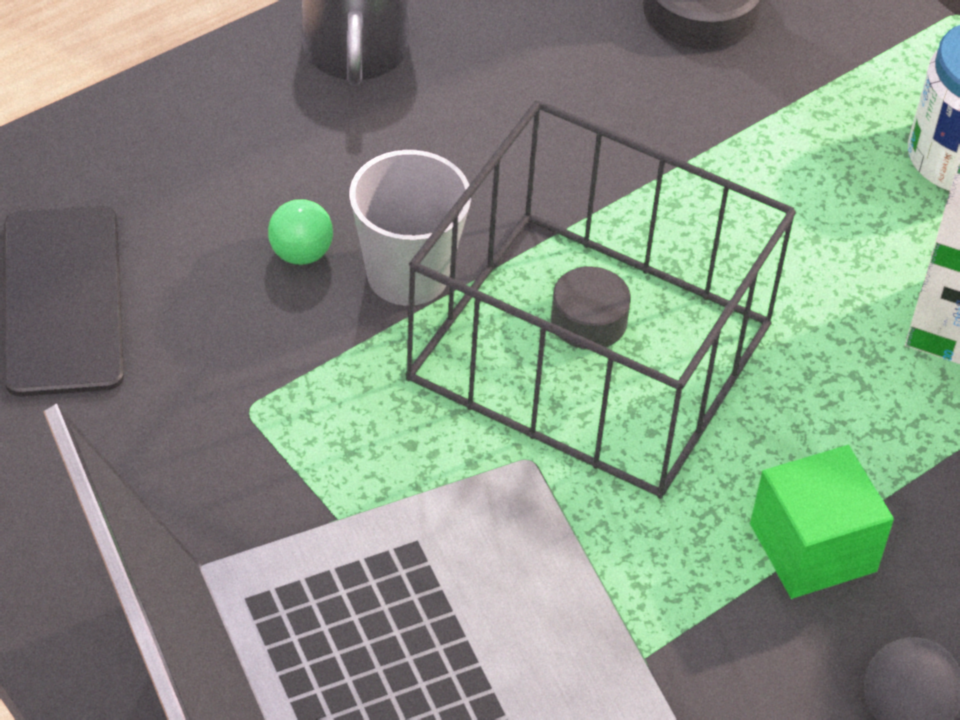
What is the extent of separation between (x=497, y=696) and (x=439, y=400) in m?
0.23

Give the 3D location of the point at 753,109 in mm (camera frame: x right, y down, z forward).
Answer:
(196, -179, 1679)

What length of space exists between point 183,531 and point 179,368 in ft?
0.42

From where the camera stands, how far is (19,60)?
9.605 feet

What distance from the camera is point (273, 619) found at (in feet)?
4.51

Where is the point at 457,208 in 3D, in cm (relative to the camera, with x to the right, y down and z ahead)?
(-1.4, -9.4, 145.1)

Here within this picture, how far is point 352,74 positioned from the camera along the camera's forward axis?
162.4 centimetres

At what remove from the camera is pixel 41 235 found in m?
1.56

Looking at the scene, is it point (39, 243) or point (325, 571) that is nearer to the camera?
point (325, 571)

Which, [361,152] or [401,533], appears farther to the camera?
[361,152]

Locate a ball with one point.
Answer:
[300, 232]

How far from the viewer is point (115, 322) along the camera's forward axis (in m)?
1.52

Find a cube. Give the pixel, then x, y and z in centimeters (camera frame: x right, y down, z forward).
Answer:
[820, 521], at (20.1, 9.5, 138.2)

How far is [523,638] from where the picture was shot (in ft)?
4.52

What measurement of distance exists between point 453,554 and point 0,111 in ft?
5.32

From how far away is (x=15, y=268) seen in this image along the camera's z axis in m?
1.54

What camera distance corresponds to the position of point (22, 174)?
1.61 meters

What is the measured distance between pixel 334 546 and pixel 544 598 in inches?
5.13

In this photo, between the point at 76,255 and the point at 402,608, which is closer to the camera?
the point at 402,608
